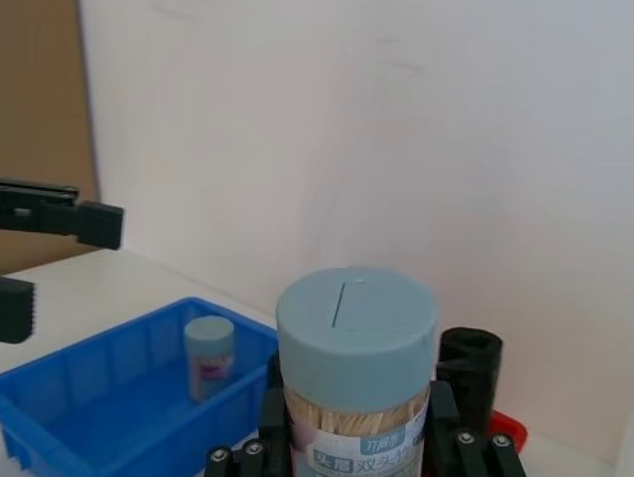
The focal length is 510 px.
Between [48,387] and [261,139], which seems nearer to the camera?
[48,387]

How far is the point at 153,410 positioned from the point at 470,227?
377mm

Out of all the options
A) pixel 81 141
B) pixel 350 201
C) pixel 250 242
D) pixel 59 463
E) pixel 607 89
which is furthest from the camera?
pixel 81 141

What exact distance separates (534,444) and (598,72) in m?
0.361

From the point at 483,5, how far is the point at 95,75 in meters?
0.624

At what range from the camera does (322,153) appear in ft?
1.953

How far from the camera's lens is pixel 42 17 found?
75.6cm

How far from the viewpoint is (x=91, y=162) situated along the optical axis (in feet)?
2.854

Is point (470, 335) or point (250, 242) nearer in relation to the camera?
point (470, 335)

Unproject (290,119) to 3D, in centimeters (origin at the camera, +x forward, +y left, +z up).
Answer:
(61.1, 3.2, 14.2)

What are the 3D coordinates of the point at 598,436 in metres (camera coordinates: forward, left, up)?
(0.476, -0.278, -0.196)

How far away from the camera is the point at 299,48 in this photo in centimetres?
57.8

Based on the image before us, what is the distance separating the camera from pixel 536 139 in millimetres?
445

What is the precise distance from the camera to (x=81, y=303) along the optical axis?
0.731 m

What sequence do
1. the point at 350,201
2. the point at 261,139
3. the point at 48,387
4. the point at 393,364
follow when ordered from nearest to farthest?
the point at 393,364 → the point at 48,387 → the point at 350,201 → the point at 261,139

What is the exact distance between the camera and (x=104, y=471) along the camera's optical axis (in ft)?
1.176

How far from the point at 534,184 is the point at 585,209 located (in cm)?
5.0

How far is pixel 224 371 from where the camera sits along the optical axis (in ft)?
1.710

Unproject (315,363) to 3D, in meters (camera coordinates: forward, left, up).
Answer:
(0.125, 0.000, -0.031)

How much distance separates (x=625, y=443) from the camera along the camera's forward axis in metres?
0.350

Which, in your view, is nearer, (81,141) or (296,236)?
(296,236)

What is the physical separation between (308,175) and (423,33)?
21.1cm

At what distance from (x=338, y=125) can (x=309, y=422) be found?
1.548 feet
